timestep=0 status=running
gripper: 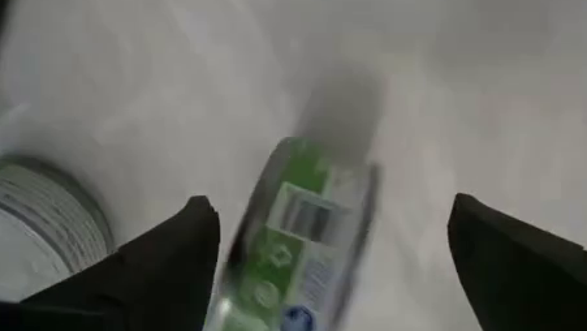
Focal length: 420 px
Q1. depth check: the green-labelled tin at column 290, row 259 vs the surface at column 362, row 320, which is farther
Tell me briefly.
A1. My answer is the surface at column 362, row 320.

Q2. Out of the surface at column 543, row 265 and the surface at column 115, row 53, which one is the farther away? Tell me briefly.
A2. The surface at column 115, row 53 is further.

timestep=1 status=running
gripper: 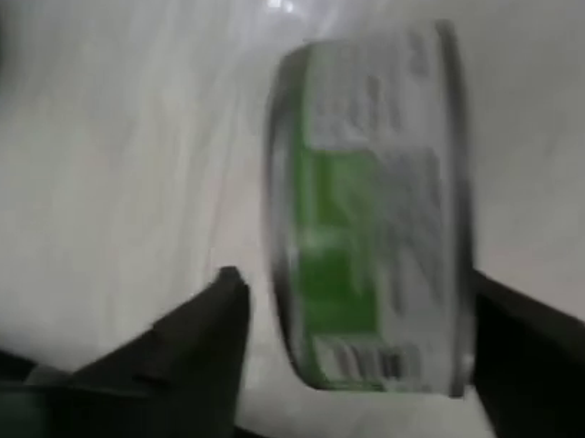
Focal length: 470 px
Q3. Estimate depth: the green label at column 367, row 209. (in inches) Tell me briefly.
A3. 2.8 inches or so.

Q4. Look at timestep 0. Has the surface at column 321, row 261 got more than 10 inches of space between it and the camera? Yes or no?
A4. No

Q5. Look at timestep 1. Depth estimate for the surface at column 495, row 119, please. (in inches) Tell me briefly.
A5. The camera is 5.6 inches from the surface at column 495, row 119.

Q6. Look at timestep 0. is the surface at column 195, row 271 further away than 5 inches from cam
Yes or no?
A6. No

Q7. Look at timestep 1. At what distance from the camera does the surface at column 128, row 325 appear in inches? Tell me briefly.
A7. Maybe 7.9 inches.

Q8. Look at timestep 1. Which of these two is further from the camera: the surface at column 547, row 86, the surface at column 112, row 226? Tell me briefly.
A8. The surface at column 112, row 226 is further away.

